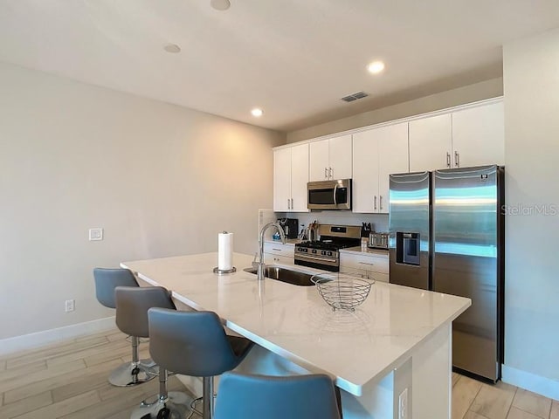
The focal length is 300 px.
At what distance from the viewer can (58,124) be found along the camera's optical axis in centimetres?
314

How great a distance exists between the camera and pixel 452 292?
8.48 ft

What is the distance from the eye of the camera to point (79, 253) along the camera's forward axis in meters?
3.28

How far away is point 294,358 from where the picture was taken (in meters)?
1.01

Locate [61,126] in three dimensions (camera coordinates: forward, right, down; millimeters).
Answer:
(3156, -2292, -877)

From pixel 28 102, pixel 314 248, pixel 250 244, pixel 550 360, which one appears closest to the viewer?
pixel 550 360

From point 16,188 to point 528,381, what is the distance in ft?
15.7

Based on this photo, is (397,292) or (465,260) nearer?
(397,292)

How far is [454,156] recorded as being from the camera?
294cm

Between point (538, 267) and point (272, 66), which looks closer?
point (538, 267)

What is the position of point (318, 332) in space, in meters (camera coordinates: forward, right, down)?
(1.20, 0.15, 0.49)

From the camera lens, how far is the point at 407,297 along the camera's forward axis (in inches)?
65.3

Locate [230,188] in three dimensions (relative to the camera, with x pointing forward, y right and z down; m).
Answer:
(4.56, -0.75, -0.31)

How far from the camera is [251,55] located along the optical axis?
2662 millimetres

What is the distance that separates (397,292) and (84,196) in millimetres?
3287

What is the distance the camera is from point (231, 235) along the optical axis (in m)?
2.33

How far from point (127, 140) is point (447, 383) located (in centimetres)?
377

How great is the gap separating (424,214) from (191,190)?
2896 mm

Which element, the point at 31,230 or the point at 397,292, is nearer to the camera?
the point at 397,292

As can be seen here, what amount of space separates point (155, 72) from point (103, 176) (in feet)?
4.31

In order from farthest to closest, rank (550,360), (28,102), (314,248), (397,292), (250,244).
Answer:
(250,244), (314,248), (28,102), (550,360), (397,292)

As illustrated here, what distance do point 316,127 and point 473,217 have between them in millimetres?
3028

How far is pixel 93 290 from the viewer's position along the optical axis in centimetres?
336
